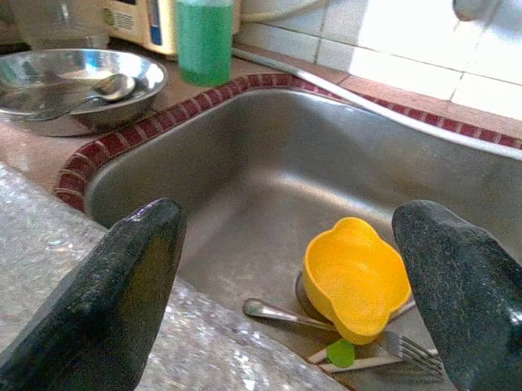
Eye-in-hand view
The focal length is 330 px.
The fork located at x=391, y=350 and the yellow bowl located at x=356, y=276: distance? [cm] 7.5
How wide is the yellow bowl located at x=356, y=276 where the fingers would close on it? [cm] 10.3
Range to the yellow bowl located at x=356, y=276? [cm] 34.3
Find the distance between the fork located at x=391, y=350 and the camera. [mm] 305
